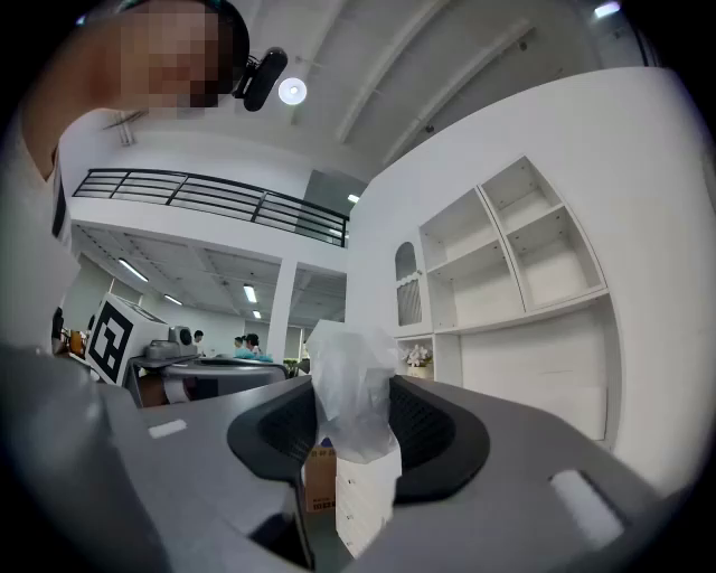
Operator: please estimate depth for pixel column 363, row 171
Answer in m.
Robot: ~3.53 m
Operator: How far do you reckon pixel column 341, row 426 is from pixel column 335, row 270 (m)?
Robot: ~2.46 m
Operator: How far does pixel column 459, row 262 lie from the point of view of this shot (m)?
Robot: ~0.75 m
